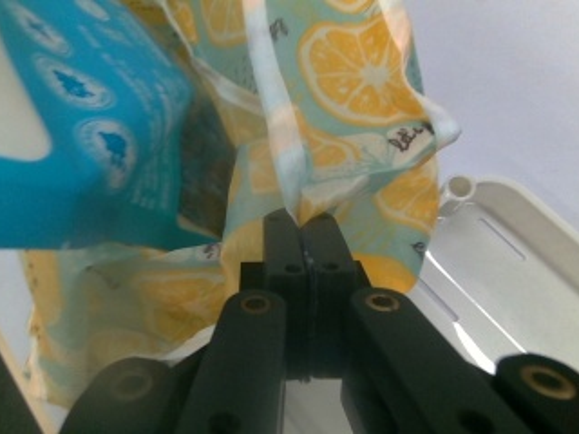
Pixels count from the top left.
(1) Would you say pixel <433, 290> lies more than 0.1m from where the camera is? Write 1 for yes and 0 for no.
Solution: 1
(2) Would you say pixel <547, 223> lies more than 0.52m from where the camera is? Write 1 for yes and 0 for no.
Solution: 0
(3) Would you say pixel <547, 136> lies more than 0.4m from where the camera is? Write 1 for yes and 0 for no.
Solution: 0
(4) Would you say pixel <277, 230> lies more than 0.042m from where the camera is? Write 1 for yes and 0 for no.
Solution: 1
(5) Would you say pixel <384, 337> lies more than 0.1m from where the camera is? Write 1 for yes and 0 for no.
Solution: 0
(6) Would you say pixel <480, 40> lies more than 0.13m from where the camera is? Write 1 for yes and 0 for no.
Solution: 1
